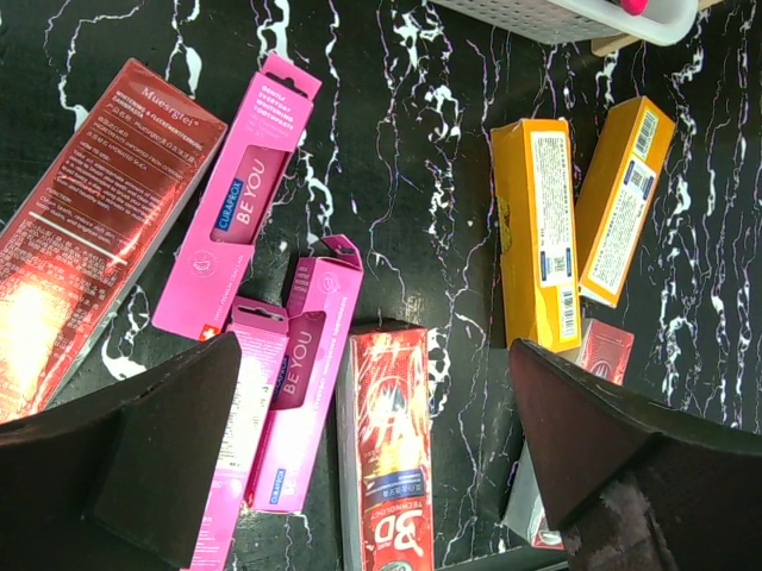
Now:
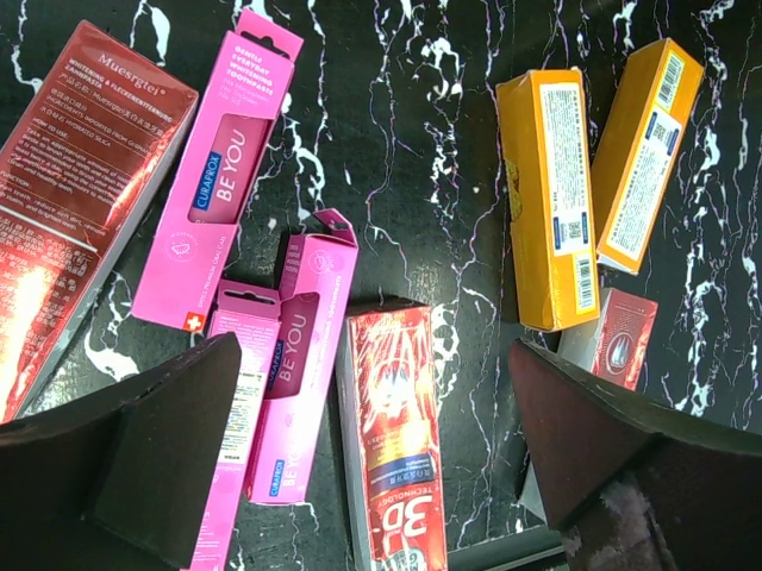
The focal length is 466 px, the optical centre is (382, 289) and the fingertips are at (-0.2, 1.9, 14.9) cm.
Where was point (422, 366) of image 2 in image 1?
[417, 385]
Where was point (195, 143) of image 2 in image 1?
[221, 170]
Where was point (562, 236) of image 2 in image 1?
[548, 268]
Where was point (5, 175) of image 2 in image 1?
[50, 191]
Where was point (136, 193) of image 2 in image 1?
[165, 212]
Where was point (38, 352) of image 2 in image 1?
[65, 355]
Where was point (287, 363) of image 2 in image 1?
[292, 377]
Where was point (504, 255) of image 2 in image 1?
[494, 284]
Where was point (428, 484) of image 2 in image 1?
[418, 499]
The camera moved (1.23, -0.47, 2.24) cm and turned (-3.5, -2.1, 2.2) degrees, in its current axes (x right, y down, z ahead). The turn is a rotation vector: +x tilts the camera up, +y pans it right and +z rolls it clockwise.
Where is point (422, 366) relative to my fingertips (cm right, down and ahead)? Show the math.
In image 1: (417, 385)
Lens distortion: small
Corrected for the turn = (417, 385) rotated by (3.5, 2.1, -2.2) degrees = (437, 354)
Parallax in x = 437 - 422 = 15 px
Pixels from centre = 437 - 382 = 55 px
Depth = (focal length * move right - pixels from centre * move ahead) / parallax = (466 * 1.23 - 55 * 2.24) / 15 = (573.18 - 123.2) / 15 = 449.98 / 15 = 30.0 cm
Right of the camera = (x - centre x) * depth / focal length = (422 - 382) * 30.0 / 466 = 2.6 cm
Down from the camera = (y - centre y) * depth / focal length = (366 - 289) * 30.0 / 466 = 5.0 cm
From the fingertips = (right, down, depth) - fingertips = (2.6, 5.0, 30.0) - (-0.2, 1.9, 14.9) = (2.8, 3.1, 15.1) cm
Between the fingers? no
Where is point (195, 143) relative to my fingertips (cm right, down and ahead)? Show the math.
In image 1: (221, 170)
Lens distortion: small
Corrected for the turn = (221, 170) rotated by (3.5, 2.1, -2.2) degrees = (232, 147)
Parallax in x = 232 - 195 = 37 px
Pixels from centre = 232 - 382 = -150 px
Depth = (focal length * move right - pixels from centre * move ahead) / parallax = (466 * 1.23 - (-150) * 2.24) / 37 = (573.18 - (-336)) / 37 = 909.18 / 37 = 24.6 cm
Right of the camera: about -10.0 cm
Down from the camera: about -7.8 cm
From the fingertips = (right, down, depth) - fingertips = (-10.0, -7.8, 24.6) - (-0.2, 1.9, 14.9) = (-9.8, -9.7, 9.7) cm
Between the fingers? no
